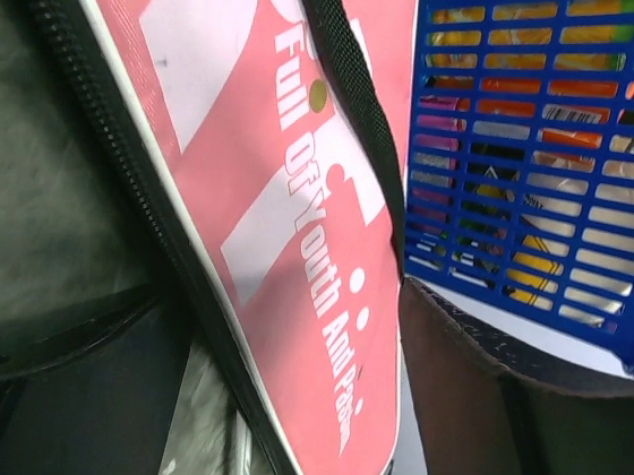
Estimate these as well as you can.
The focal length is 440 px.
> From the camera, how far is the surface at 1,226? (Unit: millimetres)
Depth: 90 millimetres.
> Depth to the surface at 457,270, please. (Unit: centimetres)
37.6 centimetres or so.
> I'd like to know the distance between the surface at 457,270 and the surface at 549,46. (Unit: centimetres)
The distance is about 18.1 centimetres.
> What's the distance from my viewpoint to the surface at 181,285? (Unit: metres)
Its depth is about 0.120 metres.
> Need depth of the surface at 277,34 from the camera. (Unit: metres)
Close to 0.125 metres.
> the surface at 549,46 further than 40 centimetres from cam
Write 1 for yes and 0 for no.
0
